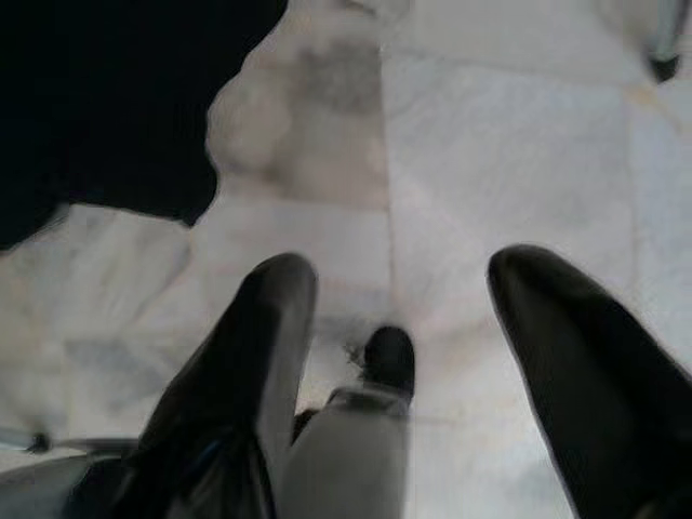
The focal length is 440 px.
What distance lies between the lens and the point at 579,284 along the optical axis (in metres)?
0.076

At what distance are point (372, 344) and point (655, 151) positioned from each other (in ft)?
1.493

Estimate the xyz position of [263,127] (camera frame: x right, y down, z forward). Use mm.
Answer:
(-126, -185, 648)

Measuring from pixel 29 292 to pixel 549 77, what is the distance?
2.922 feet

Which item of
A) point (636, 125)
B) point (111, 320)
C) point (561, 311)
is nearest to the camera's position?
point (561, 311)

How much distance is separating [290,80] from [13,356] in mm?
667

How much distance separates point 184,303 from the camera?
66.7 cm

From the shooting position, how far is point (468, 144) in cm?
60.5

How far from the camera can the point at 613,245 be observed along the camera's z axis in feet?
1.905

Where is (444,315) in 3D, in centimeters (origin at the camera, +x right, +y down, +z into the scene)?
(13.5, 8.9, 60.6)

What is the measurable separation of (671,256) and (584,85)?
0.832ft

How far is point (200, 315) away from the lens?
0.662m

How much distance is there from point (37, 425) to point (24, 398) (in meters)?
0.052

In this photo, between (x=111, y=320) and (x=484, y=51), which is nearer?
(x=484, y=51)

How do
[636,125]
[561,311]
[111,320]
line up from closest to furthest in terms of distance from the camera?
[561,311]
[636,125]
[111,320]

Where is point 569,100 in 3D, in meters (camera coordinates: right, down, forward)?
(0.298, -0.204, 0.587)

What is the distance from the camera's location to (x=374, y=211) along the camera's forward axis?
62.2 cm

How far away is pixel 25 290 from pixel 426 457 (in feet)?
2.353

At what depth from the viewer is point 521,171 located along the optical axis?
1.952 feet

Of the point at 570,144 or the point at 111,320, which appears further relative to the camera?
the point at 111,320

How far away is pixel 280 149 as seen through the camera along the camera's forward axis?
0.644 metres

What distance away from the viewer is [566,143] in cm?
58.7

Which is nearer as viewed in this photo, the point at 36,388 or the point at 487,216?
the point at 487,216
